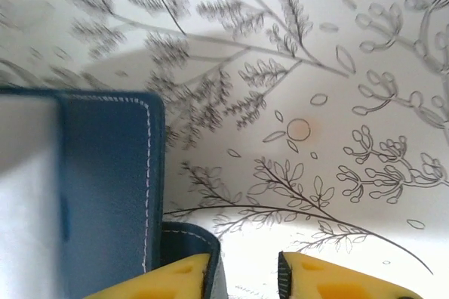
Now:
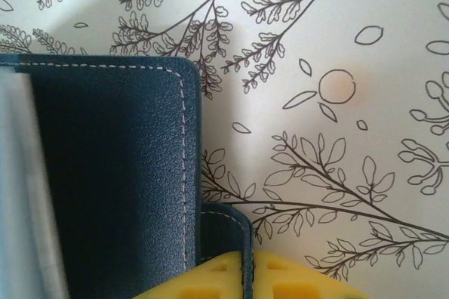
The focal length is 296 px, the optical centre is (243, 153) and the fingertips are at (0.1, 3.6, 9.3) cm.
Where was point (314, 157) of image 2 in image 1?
[282, 175]
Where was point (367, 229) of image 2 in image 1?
[316, 226]
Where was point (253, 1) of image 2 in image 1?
[247, 70]
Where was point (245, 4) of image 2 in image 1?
[241, 72]
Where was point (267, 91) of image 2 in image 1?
[253, 130]
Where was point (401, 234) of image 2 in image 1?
[338, 229]
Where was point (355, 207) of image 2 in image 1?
[309, 210]
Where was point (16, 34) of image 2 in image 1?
[68, 74]
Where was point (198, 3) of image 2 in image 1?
[208, 67]
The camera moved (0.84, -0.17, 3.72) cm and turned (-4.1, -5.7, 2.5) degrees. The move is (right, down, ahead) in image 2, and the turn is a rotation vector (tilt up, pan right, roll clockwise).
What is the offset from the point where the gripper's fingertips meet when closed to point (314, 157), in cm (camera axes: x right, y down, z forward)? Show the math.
Same point in image 1: (282, 175)
Lens distortion: small
Corrected for the turn = (282, 175) rotated by (4.1, 5.7, -2.5) degrees = (313, 152)
Parallax in y = 152 − 157 = -5 px, too small to triangulate
Depth ≈ 8.1 cm
Right of the camera = (x − centre x) × depth / focal length = (314 − 243) × 8.1 / 296 = 1.9 cm
Down from the camera = (y − centre y) × depth / focal length = (157 − 153) × 8.1 / 296 = 0.1 cm
Offset = (right, down, depth) − fingertips = (1.9, 0.1, 8.1) − (0.1, 3.6, 9.3) = (1.8, -3.5, -1.2) cm
Would the fingertips close on that exact spot? no
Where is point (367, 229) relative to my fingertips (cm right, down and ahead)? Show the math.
Same point in image 1: (316, 226)
Lens distortion: small
Corrected for the turn = (316, 226) rotated by (4.1, 5.7, -2.5) degrees = (350, 202)
Parallax in y = 202 − 229 = -27 px
Pixels from centre = 202 − 153 = 49 px
Depth = (focal length × move down − pixels from centre × move ahead) / parallax = (296 × (-0.17) − 49 × 3.72) / (-27) = (-50.32 − 182.28) / (-27) = -232.6 / (-27) = 8.6 cm
Right of the camera = (x − centre x) × depth / focal length = (367 − 243) × 8.6 / 296 = 3.6 cm
Down from the camera = (y − centre y) × depth / focal length = (229 − 153) × 8.6 / 296 = 2.2 cm
Offset = (right, down, depth) − fingertips = (3.6, 2.2, 8.6) − (0.1, 3.6, 9.3) = (3.5, -1.4, -0.7) cm
Would the fingertips close on that exact spot? maybe
